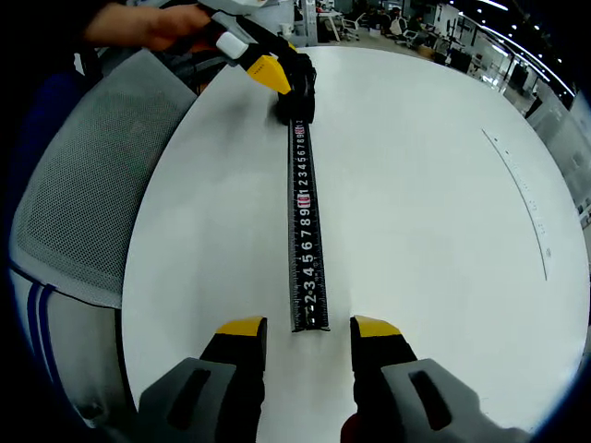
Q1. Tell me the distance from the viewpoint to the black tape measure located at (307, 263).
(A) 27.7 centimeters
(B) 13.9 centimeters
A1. B

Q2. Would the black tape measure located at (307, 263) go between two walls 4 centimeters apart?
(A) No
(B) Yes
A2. B

